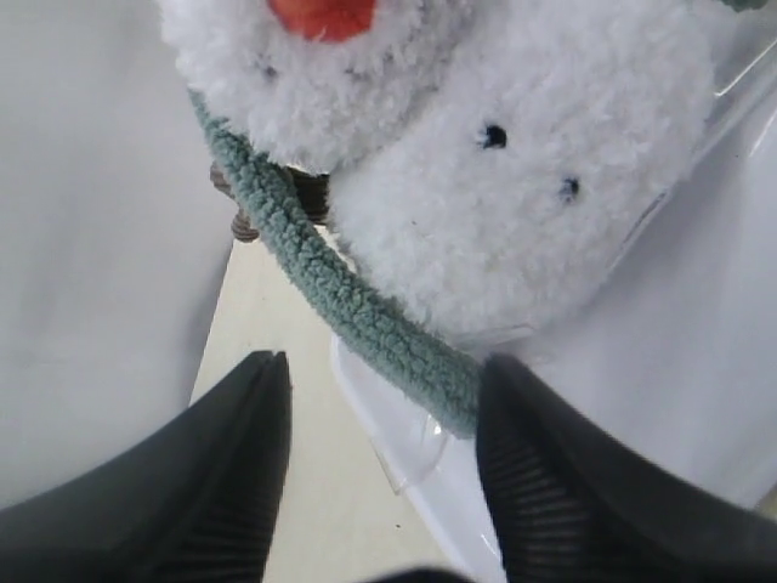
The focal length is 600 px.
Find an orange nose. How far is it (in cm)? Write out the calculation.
Position in the image: (330, 21)
Edge pixels: (281, 21), (372, 21)
Span in pixels = 372 - 281 = 91 px
Physical span ≈ 2.4 cm
Distance from the camera = focal length × physical span / span in pixels = 600 × 2.4 / 91 = 15.8 cm
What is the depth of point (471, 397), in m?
0.22
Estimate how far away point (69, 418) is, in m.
0.39
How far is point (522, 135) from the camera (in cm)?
17.2
